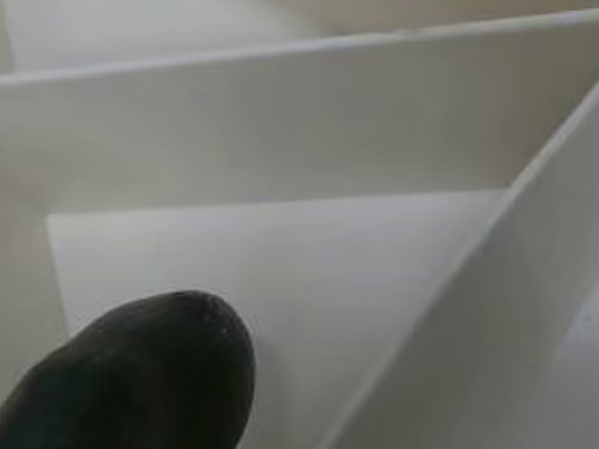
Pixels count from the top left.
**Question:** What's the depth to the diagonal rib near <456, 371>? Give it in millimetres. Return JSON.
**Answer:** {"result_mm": 93}

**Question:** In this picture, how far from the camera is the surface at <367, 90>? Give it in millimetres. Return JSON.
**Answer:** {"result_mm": 98}

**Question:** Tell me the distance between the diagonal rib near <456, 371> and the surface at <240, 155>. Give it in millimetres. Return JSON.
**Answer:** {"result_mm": 43}

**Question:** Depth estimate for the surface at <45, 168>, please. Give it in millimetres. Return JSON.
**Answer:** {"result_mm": 131}

